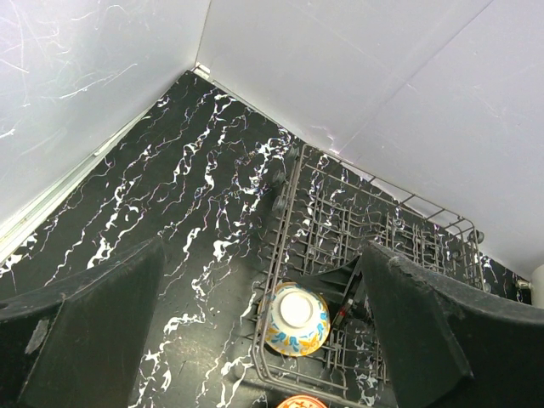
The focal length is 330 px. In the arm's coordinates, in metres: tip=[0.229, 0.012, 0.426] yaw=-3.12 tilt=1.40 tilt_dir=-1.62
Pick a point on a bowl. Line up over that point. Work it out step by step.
Bowl: at (299, 320)
Going straight down, the gripper lands at: (156, 347)
Offset right in the image ≈ 0.203 m
Offset up in the image ≈ 0.043 m
Image right, in the arm's axes = (cos(yaw), sin(yaw)) = (cos(-3.12), sin(-3.12)) = (-1.000, -0.022)
Image up, in the arm's axes = (-sin(yaw), cos(yaw)) = (0.022, -1.000)
Move = offset right × image right + offset up × image up = 0.203 × (-1.000, -0.022) + 0.043 × (0.022, -1.000) = (-0.202, -0.047) m
New position = tip + move = (0.229, 0.012) + (-0.202, -0.047) = (0.027, -0.035) m
Length of the move = √((-0.202)² + (-0.047)²) = 0.207 m
Lined up before moving (within 0.02 m)? 0.207 ≥ 0.02, so no
